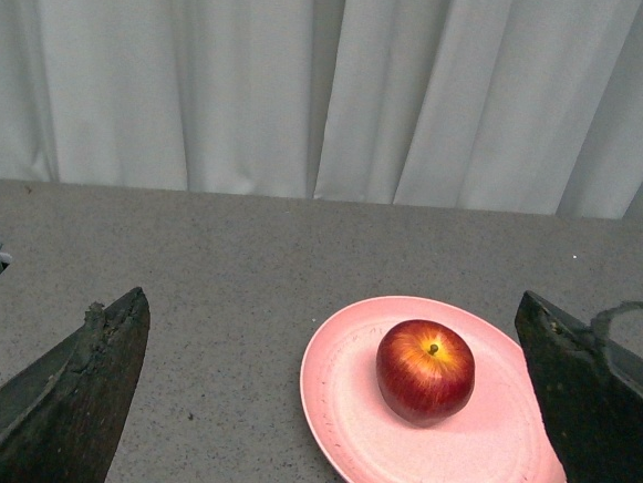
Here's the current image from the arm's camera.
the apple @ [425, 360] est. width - 0.077 meters
